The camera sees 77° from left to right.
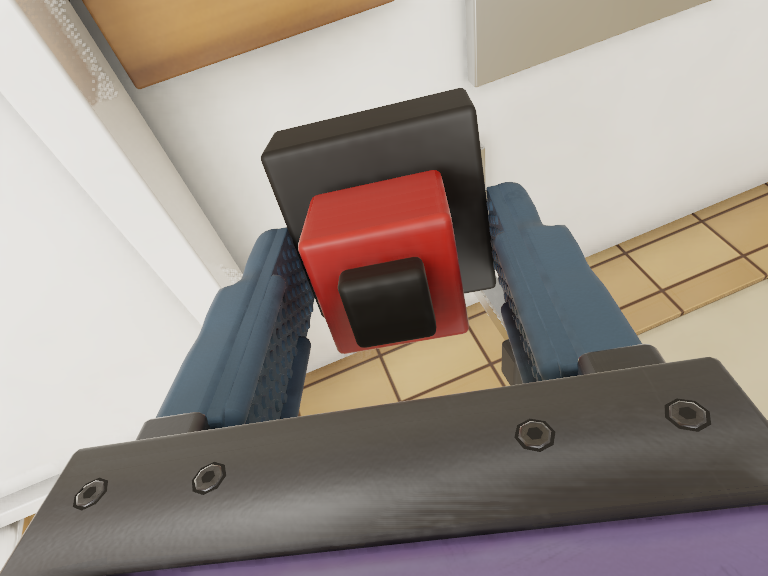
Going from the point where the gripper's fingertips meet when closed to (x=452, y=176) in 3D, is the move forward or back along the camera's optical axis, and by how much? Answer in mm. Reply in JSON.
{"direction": "back", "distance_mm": 18}

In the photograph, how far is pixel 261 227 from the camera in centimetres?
35.8

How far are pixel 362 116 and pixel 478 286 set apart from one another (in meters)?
0.064

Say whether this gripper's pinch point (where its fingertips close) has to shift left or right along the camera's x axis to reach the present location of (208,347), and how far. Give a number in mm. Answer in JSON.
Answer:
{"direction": "left", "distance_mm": 42}

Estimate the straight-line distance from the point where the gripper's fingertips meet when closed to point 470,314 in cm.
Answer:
39.0

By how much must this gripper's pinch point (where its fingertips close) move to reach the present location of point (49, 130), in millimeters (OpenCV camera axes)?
(-140, -51, 44)

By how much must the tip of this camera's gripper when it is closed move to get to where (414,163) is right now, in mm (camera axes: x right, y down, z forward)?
(5, -21, -20)

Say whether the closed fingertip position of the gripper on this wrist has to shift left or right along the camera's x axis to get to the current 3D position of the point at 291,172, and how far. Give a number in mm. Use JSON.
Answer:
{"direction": "left", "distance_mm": 29}

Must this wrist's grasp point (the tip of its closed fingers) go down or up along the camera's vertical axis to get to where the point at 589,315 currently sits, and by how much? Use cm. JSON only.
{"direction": "down", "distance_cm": 1.8}

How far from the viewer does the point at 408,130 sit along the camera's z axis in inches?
5.02

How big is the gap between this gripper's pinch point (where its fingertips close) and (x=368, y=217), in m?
0.041

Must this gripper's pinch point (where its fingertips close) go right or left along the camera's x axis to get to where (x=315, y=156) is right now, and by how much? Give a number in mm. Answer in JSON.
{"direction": "left", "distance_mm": 22}

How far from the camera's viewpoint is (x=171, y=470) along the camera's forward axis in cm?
6.7

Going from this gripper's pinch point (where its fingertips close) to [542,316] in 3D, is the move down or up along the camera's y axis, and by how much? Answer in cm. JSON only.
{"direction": "down", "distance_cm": 1.9}

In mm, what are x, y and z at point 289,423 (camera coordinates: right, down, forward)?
(-14, 20, 70)

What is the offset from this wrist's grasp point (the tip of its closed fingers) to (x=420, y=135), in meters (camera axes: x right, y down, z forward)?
(0.007, -0.027, -0.025)

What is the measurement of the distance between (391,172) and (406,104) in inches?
0.85

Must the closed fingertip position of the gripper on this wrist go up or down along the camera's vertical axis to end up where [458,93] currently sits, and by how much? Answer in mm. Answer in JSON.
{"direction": "up", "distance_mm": 41}

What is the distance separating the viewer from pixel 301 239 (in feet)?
0.368

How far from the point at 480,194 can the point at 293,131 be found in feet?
0.191
